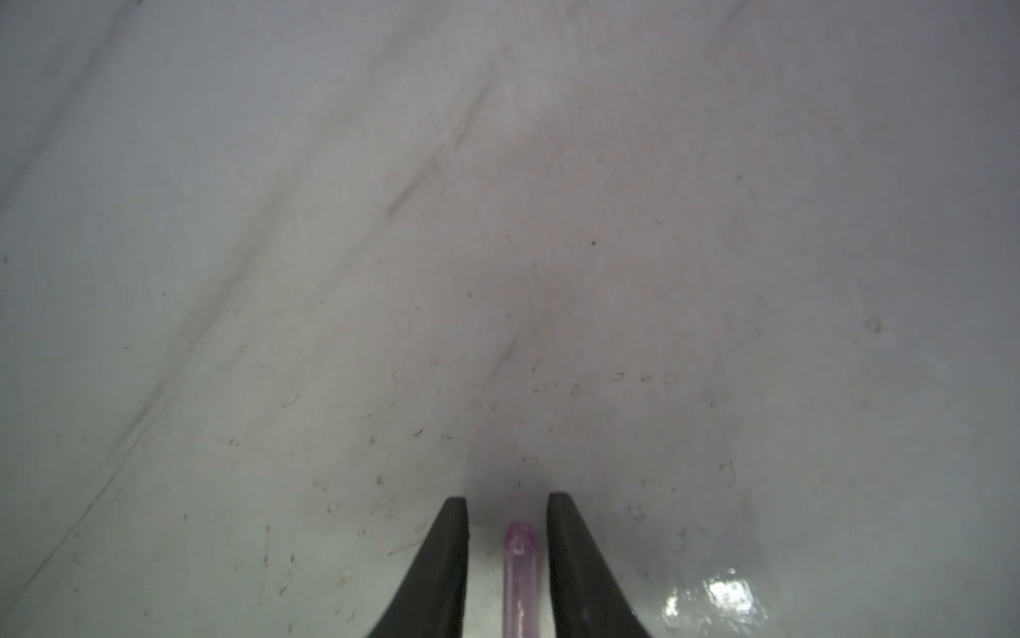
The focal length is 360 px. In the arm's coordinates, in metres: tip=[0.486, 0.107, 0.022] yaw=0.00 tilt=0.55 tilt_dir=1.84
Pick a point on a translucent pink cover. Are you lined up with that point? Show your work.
Translucent pink cover: pixel (522, 546)
Where the gripper would land: (508, 507)
Gap right in the picture ~ 0.005 m
Gap up in the picture ~ -0.008 m
Picture right, in the arm's axes = (cos(yaw), sin(yaw)) = (cos(0.00), sin(0.00)) = (1.000, 0.000)
Picture up, in the arm's axes = (-sin(yaw), cos(yaw)) = (0.000, 1.000)
Move = gap right * picture right + gap up * picture up = 0.005 * (1.000, 0.000) + (-0.008) * (0.000, 1.000) = (0.005, -0.008) m
New position = tip + move = (0.486, 0.107) + (0.005, -0.008) = (0.491, 0.099) m
Length of the move = sqrt(0.005**2 + (-0.008)**2) = 0.009 m
Lined up (within 0.02 m)? 0.009 < 0.02, so yes
